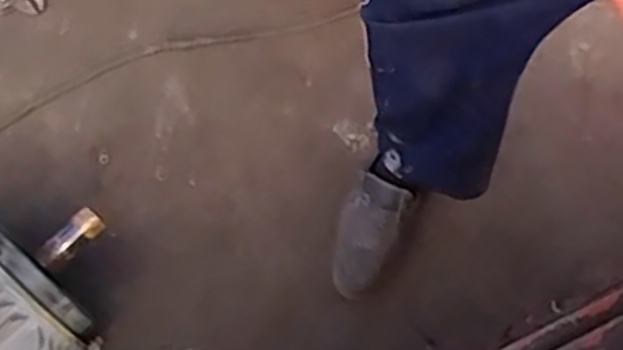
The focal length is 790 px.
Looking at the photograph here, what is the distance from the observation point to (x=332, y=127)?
1191 mm

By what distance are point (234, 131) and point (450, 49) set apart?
1.669 ft

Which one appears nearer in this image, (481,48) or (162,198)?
(481,48)

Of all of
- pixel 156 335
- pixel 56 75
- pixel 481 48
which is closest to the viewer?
pixel 481 48

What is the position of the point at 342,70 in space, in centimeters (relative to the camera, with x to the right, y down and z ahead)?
(5.1, -17.0, 127.7)

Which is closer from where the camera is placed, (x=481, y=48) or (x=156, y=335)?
(x=481, y=48)

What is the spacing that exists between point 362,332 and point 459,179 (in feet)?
0.862

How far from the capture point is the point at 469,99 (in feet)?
2.772

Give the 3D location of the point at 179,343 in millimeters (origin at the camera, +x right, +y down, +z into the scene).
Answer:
(-175, 222, 1083)

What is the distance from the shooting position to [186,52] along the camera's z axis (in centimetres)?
125.7

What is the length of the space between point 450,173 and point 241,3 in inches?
19.90

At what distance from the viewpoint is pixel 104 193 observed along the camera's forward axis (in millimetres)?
1159

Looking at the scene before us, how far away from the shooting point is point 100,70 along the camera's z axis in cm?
124.3

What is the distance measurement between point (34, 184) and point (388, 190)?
0.522 m

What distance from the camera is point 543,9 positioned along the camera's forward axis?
0.627m

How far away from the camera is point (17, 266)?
906 millimetres

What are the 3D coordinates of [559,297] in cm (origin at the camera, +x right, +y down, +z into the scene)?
(34.9, 17.1, 112.8)

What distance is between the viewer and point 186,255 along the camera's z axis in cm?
113.5

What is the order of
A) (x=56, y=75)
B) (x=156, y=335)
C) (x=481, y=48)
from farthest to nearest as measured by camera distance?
(x=56, y=75) → (x=156, y=335) → (x=481, y=48)

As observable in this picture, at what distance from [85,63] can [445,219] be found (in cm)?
60.8

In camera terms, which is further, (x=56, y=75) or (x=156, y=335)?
(x=56, y=75)

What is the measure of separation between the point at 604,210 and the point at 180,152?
631 millimetres

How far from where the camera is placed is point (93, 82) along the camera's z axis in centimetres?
123.4
